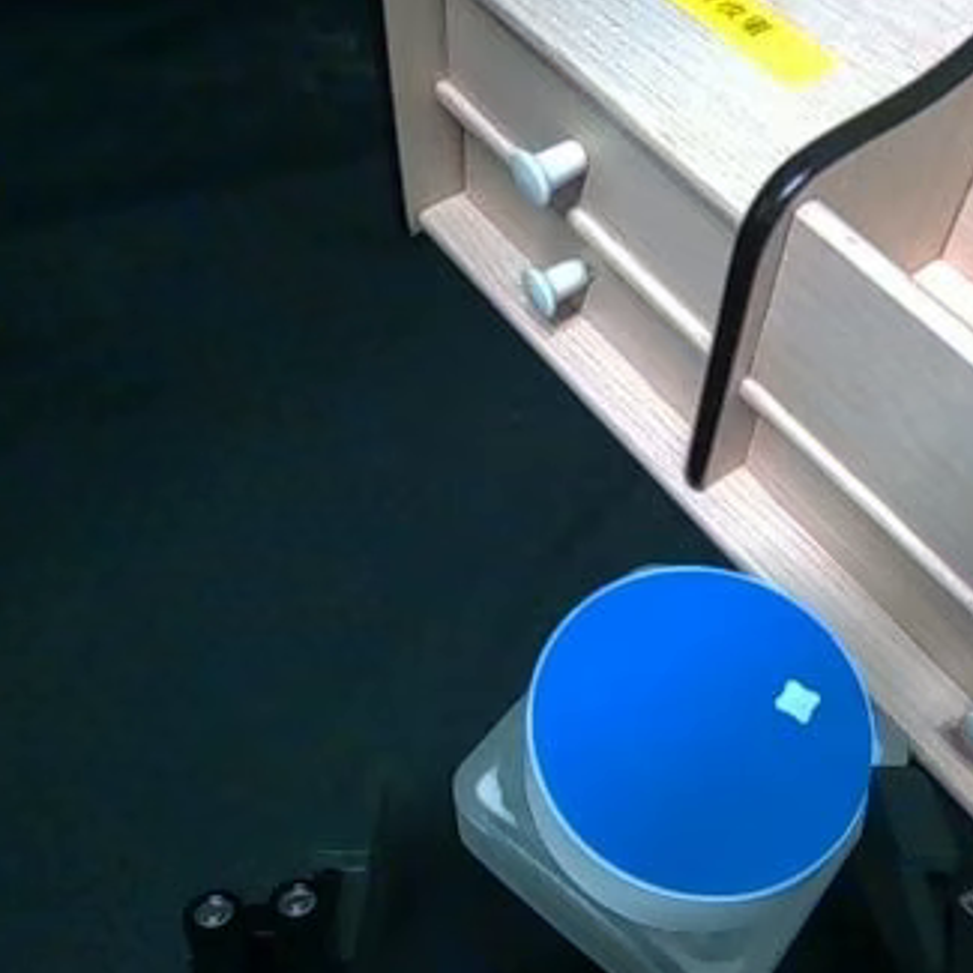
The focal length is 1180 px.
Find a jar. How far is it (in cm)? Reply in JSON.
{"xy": [699, 791], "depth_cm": 17.6}
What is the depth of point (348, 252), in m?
0.308
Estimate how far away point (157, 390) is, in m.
0.280
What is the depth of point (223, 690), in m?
0.238
